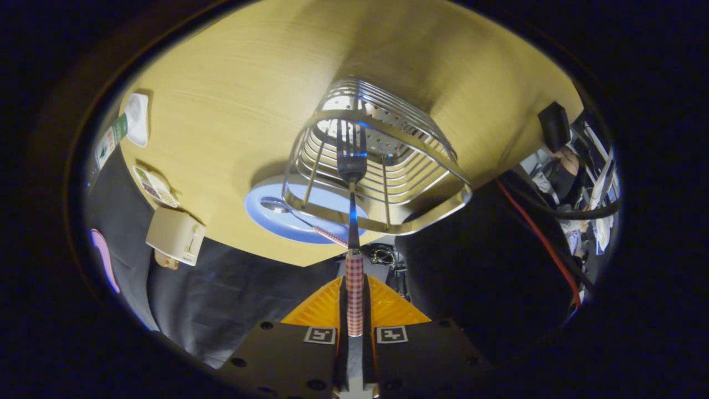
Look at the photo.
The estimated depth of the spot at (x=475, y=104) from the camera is 118 mm.
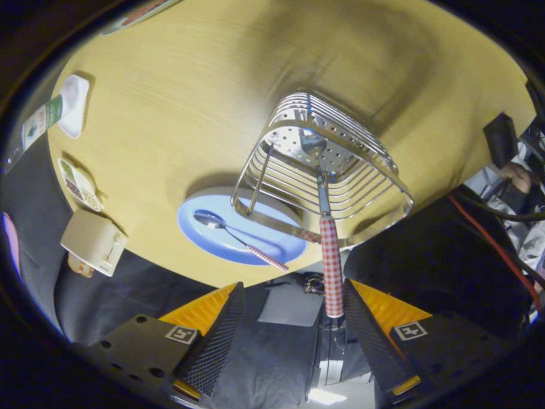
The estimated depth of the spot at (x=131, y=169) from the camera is 253 mm.
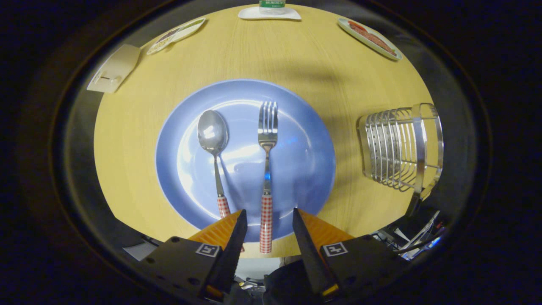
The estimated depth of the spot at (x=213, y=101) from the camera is 128 mm.
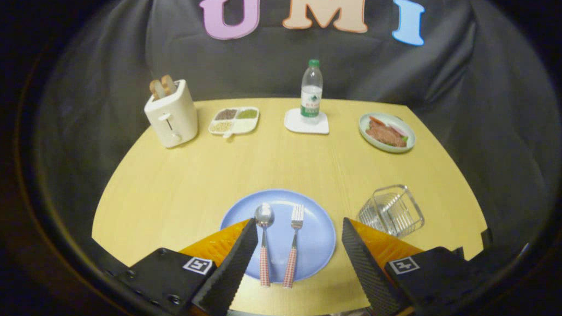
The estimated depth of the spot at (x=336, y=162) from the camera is 436 mm.
